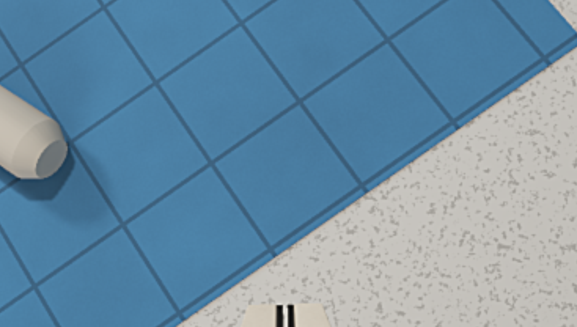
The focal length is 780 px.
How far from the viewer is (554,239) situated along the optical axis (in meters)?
0.261

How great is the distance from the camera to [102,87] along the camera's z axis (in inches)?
11.77

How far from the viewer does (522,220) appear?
264 mm

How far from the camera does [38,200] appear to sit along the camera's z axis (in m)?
0.289
